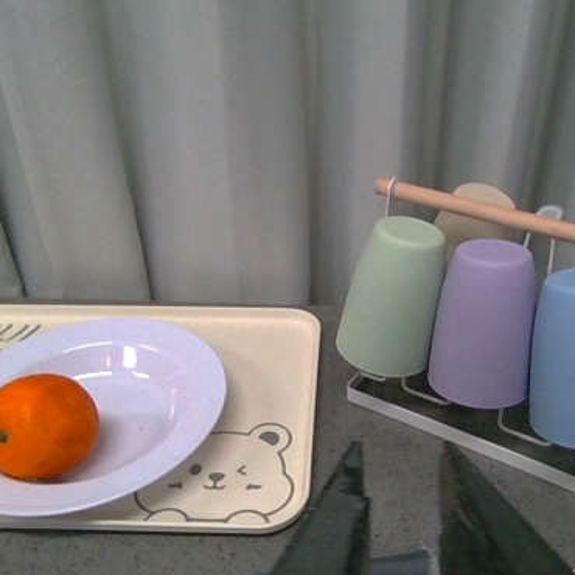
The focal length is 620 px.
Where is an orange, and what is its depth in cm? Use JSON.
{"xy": [41, 423], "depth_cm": 41.6}
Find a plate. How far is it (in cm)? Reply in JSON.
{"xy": [154, 376], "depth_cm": 55.5}
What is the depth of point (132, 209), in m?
0.632
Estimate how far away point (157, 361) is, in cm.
55.3
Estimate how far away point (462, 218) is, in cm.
49.0
